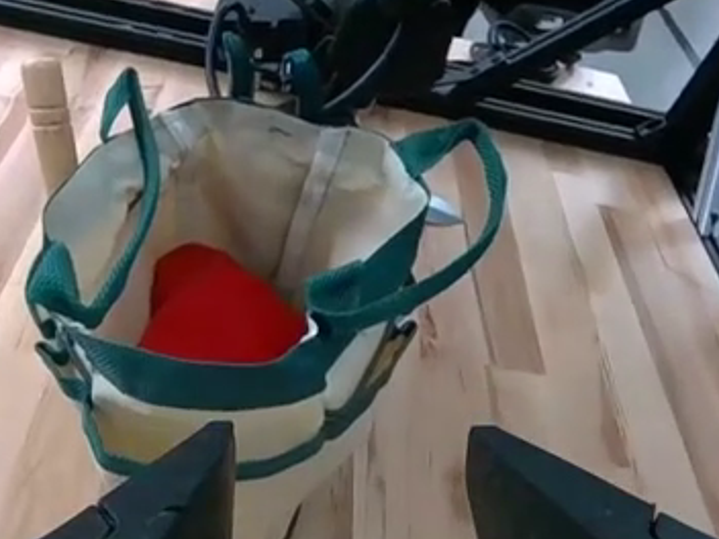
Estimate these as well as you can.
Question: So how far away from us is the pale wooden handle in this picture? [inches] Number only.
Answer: 10.9

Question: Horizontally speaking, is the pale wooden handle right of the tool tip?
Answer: No.

